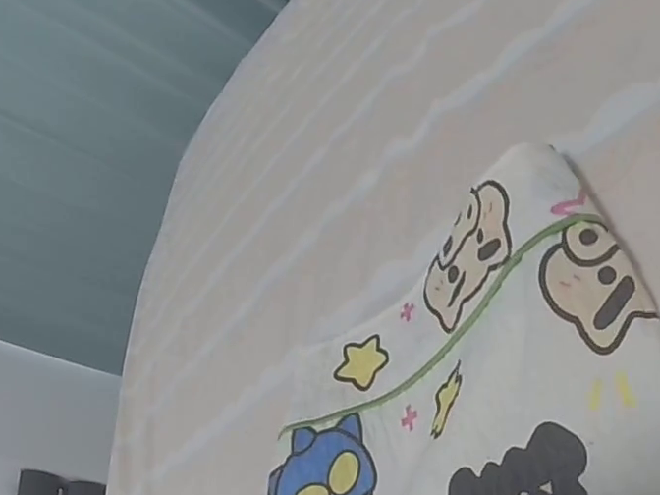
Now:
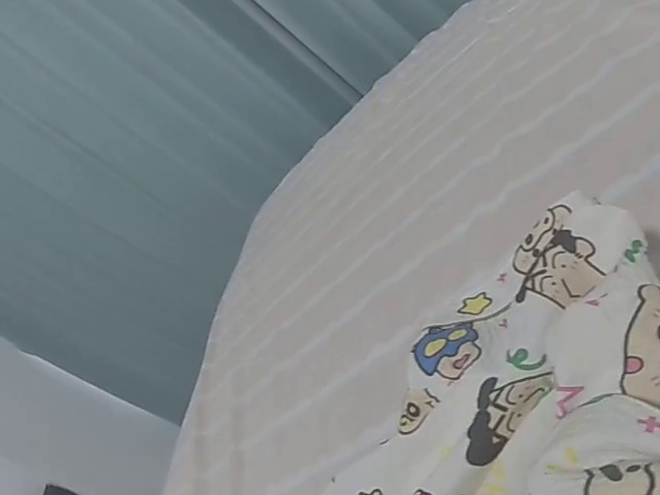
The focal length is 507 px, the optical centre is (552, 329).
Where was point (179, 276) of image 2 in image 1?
[120, 229]
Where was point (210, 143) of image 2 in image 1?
[129, 80]
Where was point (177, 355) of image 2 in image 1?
[134, 311]
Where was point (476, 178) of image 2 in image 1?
[392, 96]
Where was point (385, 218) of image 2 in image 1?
[287, 161]
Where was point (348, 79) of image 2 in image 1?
out of view
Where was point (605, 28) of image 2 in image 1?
out of view
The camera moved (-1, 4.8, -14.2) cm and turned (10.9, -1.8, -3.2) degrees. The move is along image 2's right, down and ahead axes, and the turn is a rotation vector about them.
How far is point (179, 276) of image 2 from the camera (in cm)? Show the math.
Same point in image 1: (120, 229)
Lens distortion: too large to triangulate
Depth ≈ 149.2 cm
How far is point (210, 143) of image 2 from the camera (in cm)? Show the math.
Same point in image 1: (129, 80)
Lens distortion: too large to triangulate
Depth ≈ 120.9 cm
